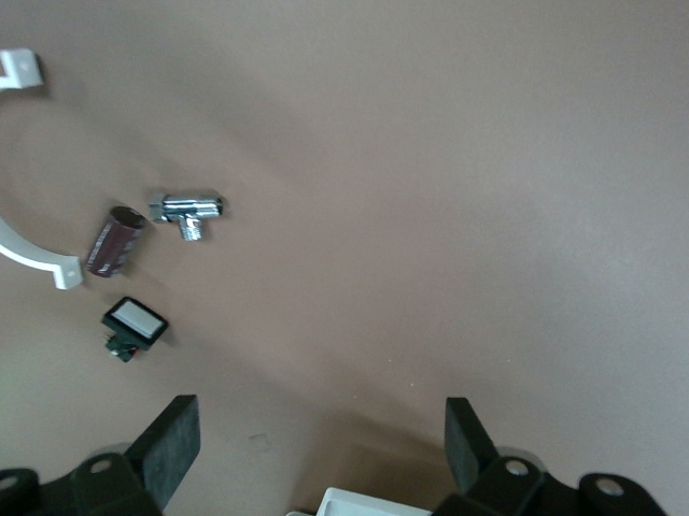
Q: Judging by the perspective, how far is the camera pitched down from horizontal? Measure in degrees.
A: 68
